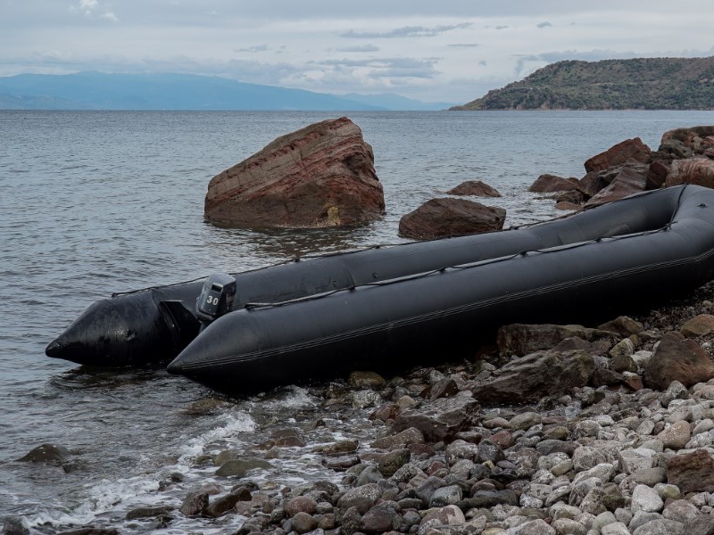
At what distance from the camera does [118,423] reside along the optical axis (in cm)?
765

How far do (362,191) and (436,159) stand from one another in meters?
24.1

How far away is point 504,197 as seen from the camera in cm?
2381

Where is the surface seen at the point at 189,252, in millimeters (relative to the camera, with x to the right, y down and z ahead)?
(-3142, -277, 15775)

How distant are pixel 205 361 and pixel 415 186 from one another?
66.2ft

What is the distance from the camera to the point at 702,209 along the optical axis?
10831 mm

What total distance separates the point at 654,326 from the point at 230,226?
11081 millimetres

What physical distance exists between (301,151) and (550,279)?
399 inches

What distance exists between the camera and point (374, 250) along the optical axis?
10037mm

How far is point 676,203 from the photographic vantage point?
1150 cm

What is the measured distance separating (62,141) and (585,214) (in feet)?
183

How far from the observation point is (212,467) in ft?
21.7

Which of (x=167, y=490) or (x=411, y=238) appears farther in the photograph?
(x=411, y=238)

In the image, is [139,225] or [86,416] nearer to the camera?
[86,416]

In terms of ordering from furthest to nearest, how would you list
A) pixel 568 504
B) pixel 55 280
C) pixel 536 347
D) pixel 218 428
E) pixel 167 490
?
pixel 55 280 → pixel 536 347 → pixel 218 428 → pixel 167 490 → pixel 568 504

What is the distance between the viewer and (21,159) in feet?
139

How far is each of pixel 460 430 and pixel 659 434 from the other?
166 centimetres

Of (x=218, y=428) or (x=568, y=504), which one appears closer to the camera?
(x=568, y=504)

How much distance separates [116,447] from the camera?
7.09 meters

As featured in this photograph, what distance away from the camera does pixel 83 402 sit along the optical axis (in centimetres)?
823

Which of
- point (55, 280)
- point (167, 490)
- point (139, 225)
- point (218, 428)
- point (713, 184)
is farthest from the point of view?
point (139, 225)

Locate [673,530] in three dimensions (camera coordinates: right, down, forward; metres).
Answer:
(1.57, 1.30, 4.11)

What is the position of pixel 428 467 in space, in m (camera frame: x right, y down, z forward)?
(0.52, 1.44, 6.00)
